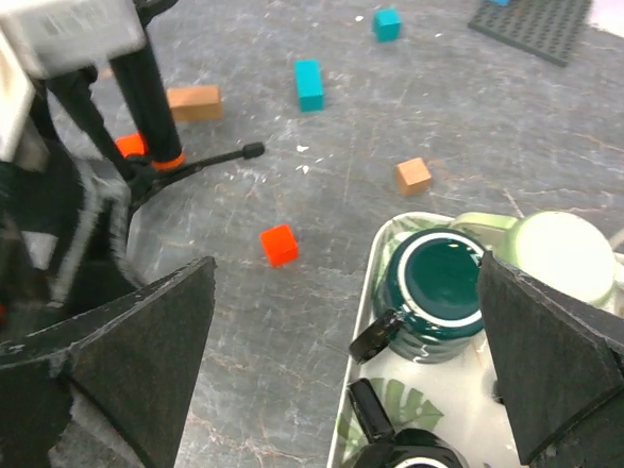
In the camera view, does sliding the mug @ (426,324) toward the orange cube @ (279,244) mean moving it right or left?
left
In a horizontally flipped copy of this photo, which side of the mug would the wooden block @ (195,101) be on: right or left?
right
After a horizontal flip of this photo, the orange cube @ (279,244) would be on which side of the gripper: left or right?
right
